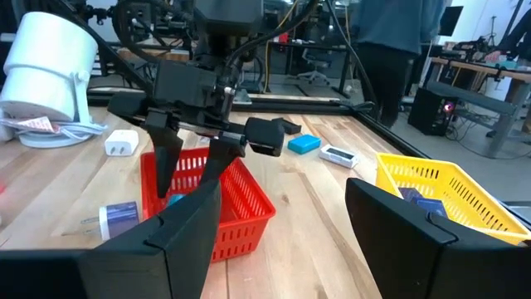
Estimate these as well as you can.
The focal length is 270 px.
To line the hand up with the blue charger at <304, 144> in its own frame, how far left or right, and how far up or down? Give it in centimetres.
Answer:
Right by 6.4 centimetres and down by 11.6 centimetres
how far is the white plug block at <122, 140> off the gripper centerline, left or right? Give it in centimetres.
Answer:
Left by 23.4 centimetres
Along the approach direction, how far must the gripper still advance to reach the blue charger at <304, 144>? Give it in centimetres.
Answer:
~37.8 centimetres
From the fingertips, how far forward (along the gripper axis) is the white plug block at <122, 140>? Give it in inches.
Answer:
~12.0 inches
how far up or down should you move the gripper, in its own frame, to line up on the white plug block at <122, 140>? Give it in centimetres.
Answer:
Down by 8.4 centimetres
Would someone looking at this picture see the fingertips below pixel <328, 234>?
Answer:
No
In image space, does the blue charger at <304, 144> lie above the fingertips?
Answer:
Yes
